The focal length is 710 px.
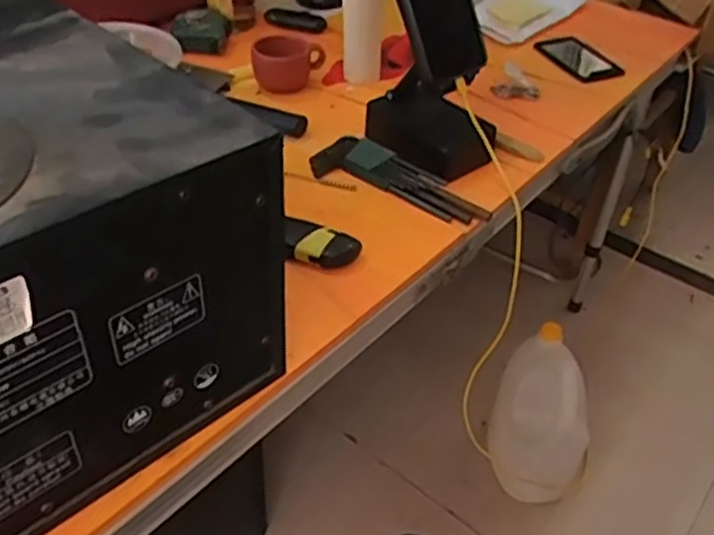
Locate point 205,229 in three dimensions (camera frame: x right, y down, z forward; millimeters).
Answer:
(-80, -20, 371)

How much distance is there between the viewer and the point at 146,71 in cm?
41.2

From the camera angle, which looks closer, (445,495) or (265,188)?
(265,188)

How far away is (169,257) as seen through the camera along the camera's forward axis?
0.363 m

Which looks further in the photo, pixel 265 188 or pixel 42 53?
pixel 42 53

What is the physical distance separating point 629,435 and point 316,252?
2.675 feet

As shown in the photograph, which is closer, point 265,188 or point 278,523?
point 265,188

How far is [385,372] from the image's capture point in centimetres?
117.0

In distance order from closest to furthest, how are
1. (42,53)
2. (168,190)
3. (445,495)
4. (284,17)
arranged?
(168,190)
(42,53)
(284,17)
(445,495)

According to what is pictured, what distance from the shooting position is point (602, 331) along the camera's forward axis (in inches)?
49.85

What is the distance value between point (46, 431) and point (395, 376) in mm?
844

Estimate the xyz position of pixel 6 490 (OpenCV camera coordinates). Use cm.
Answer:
(-17.8, 11.3, 35.8)

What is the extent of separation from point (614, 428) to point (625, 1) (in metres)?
0.672

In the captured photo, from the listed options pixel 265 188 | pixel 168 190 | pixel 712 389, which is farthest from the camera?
pixel 712 389

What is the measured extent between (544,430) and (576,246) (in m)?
0.594

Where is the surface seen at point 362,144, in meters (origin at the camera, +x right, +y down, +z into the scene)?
(0.005, -0.121, 0.697)

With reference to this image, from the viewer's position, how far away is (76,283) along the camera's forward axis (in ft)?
1.072

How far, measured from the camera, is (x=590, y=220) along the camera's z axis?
1.389 m

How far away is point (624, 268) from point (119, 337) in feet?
3.945

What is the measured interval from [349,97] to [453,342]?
0.510 m

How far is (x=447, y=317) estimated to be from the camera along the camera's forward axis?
45.90 inches

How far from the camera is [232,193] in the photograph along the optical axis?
0.373 m

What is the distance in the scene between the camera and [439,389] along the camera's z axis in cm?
117.4
